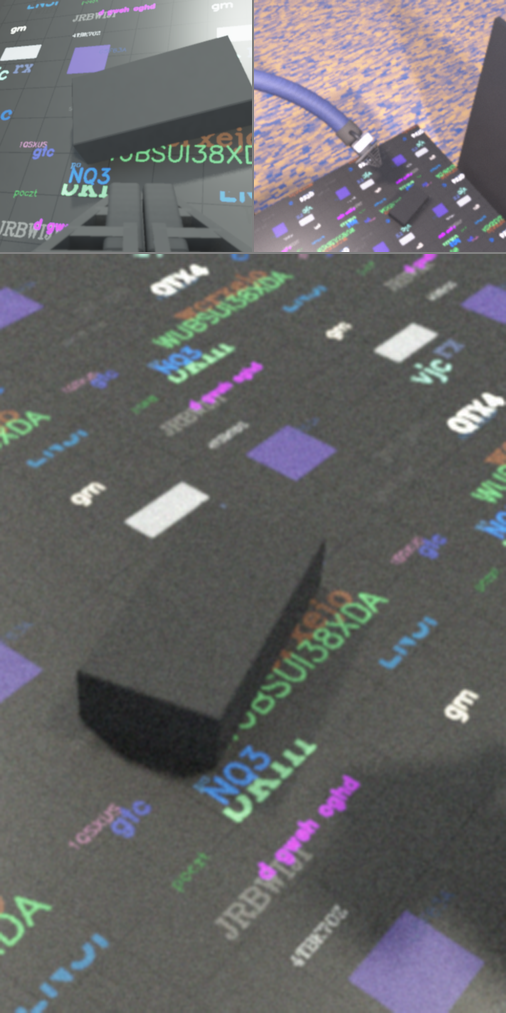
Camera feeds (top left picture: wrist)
In this image, the depth of pixel [6, 41] is roughly 365 millimeters.
In the depth comparison of the box at [162, 100] and pixel [113, 24], the closer one is the box at [162, 100].
The camera sees pixel [82, 43] at a depth of 328 millimeters.
Given pixel [204, 30] and pixel [238, 82], the farther one from the lens is pixel [204, 30].
The estimated depth of pixel [10, 178] from the camera is 264 millimeters.
The camera depth at pixel [109, 134] is 224 millimeters.
